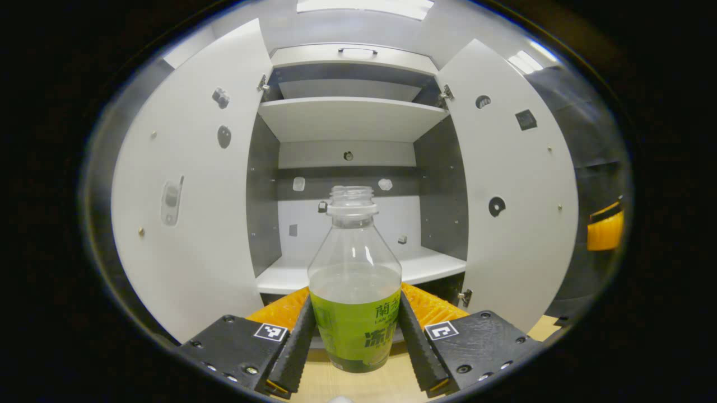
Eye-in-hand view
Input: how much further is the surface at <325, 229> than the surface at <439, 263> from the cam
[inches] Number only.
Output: 7.0
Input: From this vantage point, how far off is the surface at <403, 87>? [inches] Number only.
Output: 18.2
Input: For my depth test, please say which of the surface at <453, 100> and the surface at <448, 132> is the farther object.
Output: surface at <448, 132>
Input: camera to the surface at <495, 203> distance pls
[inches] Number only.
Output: 10.6
